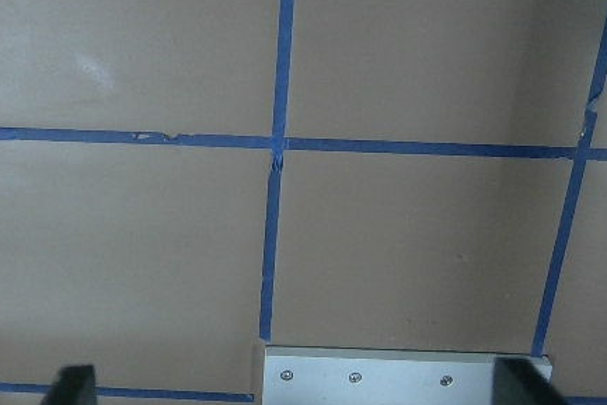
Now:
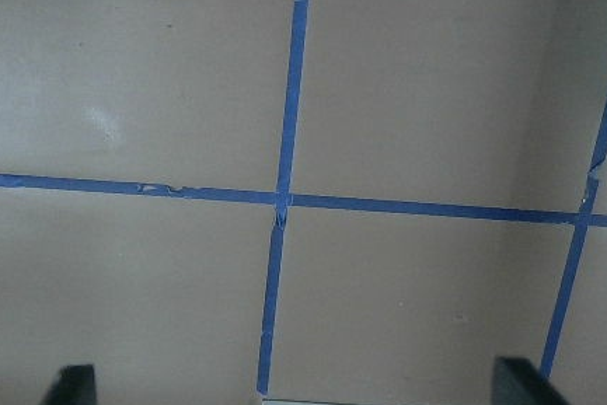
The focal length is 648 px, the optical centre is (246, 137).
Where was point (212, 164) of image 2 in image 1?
[206, 110]
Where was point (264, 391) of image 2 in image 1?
[266, 337]
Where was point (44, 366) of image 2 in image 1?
[47, 320]
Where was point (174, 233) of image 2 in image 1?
[171, 181]
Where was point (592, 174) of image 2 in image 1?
[590, 107]
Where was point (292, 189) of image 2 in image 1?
[288, 133]
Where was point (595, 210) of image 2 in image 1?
[593, 144]
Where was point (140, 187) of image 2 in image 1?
[135, 135]
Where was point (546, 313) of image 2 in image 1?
[546, 250]
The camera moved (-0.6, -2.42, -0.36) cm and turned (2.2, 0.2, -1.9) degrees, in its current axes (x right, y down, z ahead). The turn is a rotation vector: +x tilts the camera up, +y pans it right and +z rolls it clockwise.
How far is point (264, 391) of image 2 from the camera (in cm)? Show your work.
Match in image 1: (266, 337)
Lens distortion: small
With the camera's turn undone = (266, 337) rotated by (-2.2, -0.2, 1.9) degrees = (257, 365)
Disparity in y = 365 - 391 = -26 px
Pixels from centre = 365 - 137 = 228 px
Depth = (focal length * move down - pixels from centre * move ahead) / disparity = (648 * (-2.42) - 228 * (-0.36)) / (-26) = (-1568.16 - (-82.08)) / (-26) = -1486.08 / (-26) = 57.2 cm
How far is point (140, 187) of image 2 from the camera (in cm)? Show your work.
Match in image 1: (135, 135)
Lens distortion: small
With the camera's turn undone = (135, 135) rotated by (-2.2, -0.2, 1.9) degrees = (132, 156)
Disparity in y = 156 - 187 = -31 px
Pixels from centre = 156 - 137 = 19 px
Depth = (focal length * move down - pixels from centre * move ahead) / disparity = (648 * (-2.42) - 19 * (-0.36)) / (-31) = (-1568.16 - (-6.84)) / (-31) = -1561.32 / (-31) = 50.4 cm
